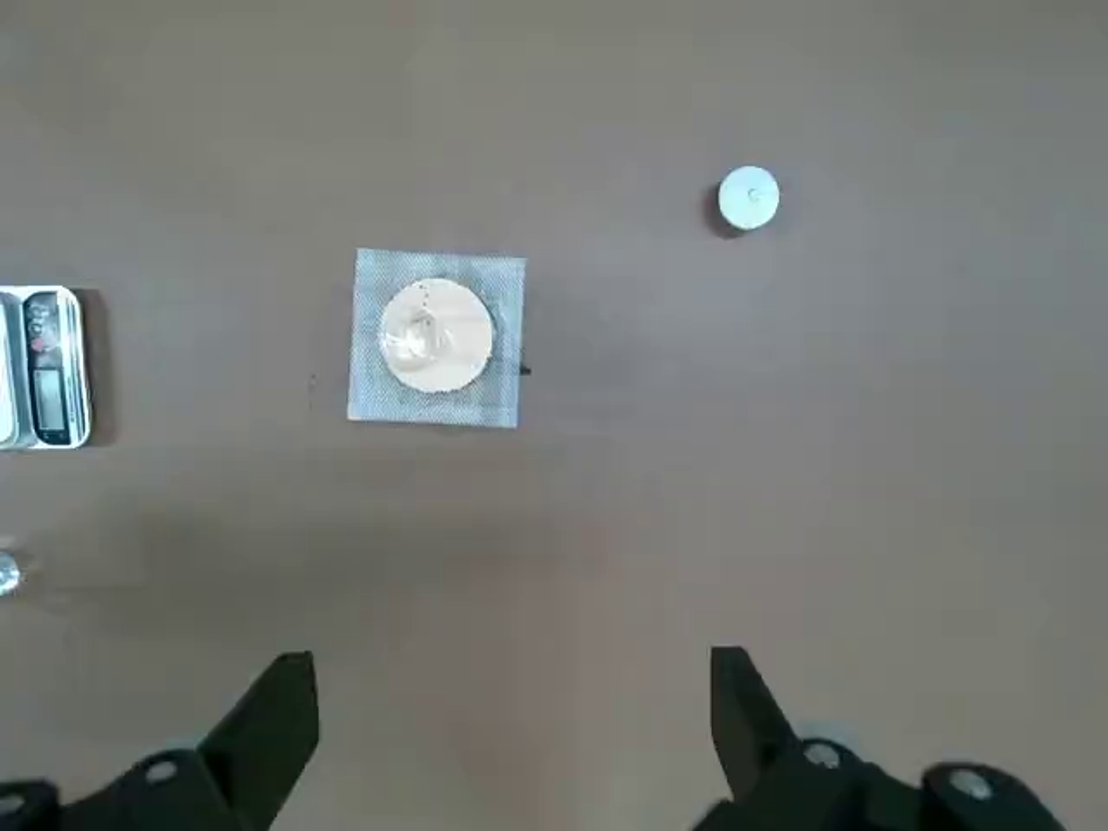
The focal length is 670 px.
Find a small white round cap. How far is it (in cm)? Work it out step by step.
Position in the image: (747, 196)
Endpoints: (748, 167), (748, 231)
Span in the image = 231 − 167 = 64 px
Physical span ≈ 5.3 cm
Depth = focal length × physical span / span in the image = 670 × 5.3 / 64 = 55.5 cm
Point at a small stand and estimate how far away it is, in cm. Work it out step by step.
Position in the image: (438, 334)
Endpoints: (435, 279), (435, 392)
Span in the image = 392 − 279 = 113 px
Physical span ≈ 8.3 cm
Depth = focal length × physical span / span in the image = 670 × 8.3 / 113 = 49.2 cm
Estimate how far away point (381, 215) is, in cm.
61.0
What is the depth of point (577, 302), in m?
0.614
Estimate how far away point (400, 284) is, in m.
0.495
